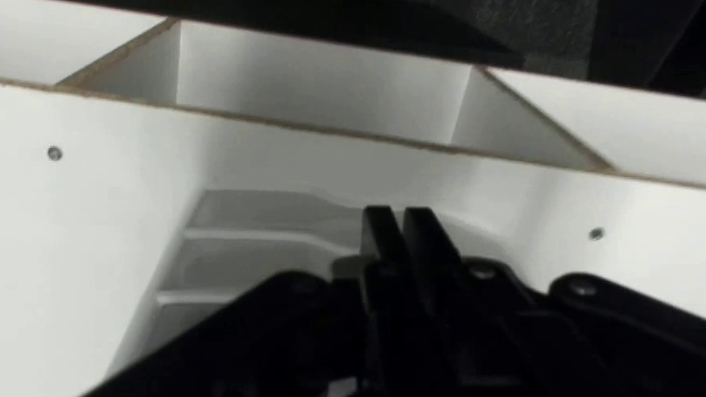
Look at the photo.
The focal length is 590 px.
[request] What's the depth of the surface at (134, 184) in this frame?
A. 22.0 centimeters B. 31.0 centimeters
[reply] B
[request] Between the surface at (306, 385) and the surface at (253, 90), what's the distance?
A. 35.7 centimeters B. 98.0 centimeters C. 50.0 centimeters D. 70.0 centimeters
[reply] C
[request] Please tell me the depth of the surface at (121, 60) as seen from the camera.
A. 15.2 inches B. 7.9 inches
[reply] A
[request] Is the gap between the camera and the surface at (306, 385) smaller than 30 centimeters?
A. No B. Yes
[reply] B
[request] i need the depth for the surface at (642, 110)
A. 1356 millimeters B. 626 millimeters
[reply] B
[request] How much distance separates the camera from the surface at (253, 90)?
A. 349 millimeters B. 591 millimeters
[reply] B
